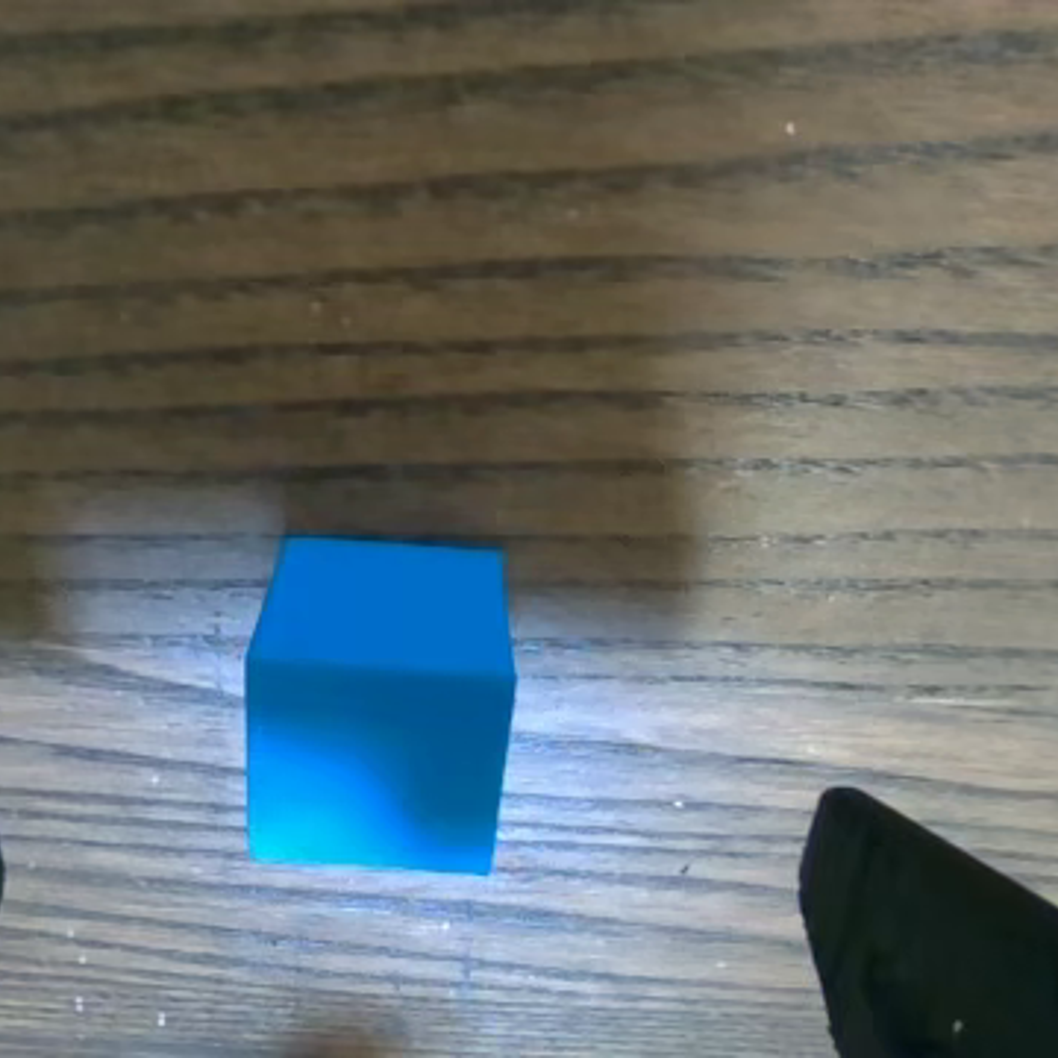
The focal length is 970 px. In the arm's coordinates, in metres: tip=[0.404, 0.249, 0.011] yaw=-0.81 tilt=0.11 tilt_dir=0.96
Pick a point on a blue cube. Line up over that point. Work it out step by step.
Blue cube: pixel (380, 706)
Spot straight below the gripper: (401, 834)
Gap right in the image ~ -0.003 m
Gap up in the image ~ 0.016 m
Image right, in the arm's axes = (cos(yaw), sin(yaw)) = (cos(-0.81), sin(-0.81)) = (0.689, -0.724)
Image up, in the arm's axes = (-sin(yaw), cos(yaw)) = (0.724, 0.689)
Move = gap right * image right + gap up * image up = -0.003 * (0.689, -0.724) + 0.016 * (0.724, 0.689) = (0.010, 0.013) m
Goal = tip + move = (0.404, 0.249) + (0.010, 0.013) = (0.414, 0.262) m
Distance to move = sqrt(0.010**2 + 0.013**2) = 0.016 m
Lined up before the move (within 0.02 m)? 0.016 < 0.02, so yes
